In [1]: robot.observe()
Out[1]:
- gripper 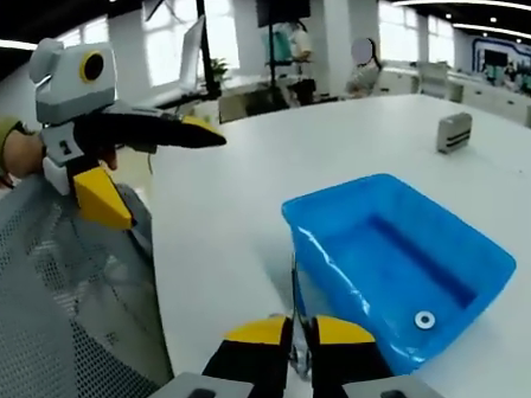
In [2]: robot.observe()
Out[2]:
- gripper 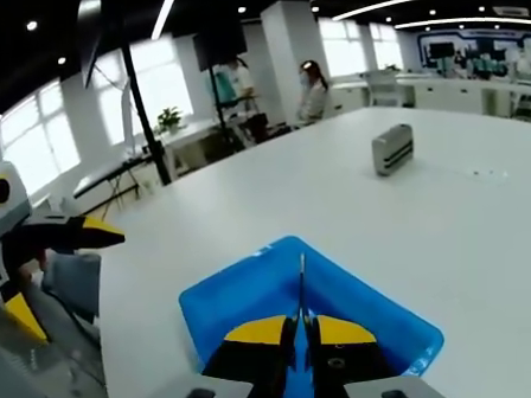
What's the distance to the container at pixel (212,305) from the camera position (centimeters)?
Roughly 20.8 cm.
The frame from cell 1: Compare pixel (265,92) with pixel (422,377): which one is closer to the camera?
Closer: pixel (422,377)
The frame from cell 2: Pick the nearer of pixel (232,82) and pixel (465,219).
Pixel (465,219) is closer.
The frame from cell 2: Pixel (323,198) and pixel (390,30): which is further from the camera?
Pixel (390,30) is farther.
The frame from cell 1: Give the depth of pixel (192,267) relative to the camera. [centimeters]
Around 24.0 cm.
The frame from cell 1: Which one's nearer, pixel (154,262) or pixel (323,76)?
Pixel (154,262) is closest.
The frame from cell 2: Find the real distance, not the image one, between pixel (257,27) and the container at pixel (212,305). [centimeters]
Close to 532.2 cm.
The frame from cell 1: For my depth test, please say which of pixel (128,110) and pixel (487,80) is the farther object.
Pixel (487,80) is deeper.
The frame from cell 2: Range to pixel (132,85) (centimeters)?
Its depth is about 75.1 cm.
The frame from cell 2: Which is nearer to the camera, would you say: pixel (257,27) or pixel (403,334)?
The closer one is pixel (403,334).
